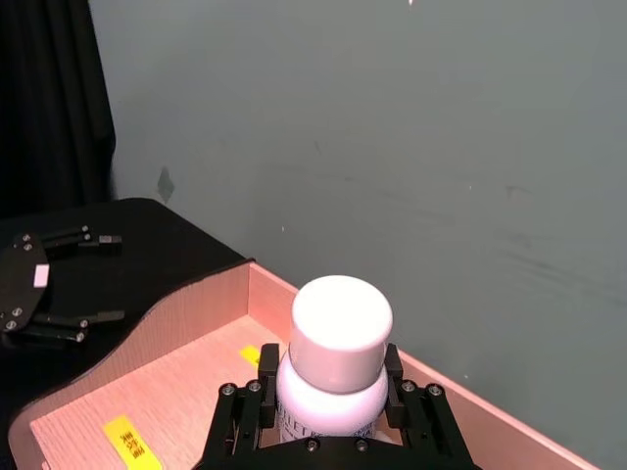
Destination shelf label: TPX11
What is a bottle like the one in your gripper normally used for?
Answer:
Storing pills or similar contents
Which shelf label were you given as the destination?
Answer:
The destination shelf label is TPX11.
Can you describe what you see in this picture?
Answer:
A black gripper holds a white bottle with a white cap above a pinkish wooden tray with yellow labels, with a grey wall behind and another black gripper off to the left.
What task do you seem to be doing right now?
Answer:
I seem to be picking up or placing a bottle at the wooden tray.
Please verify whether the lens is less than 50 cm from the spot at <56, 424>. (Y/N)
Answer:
Y
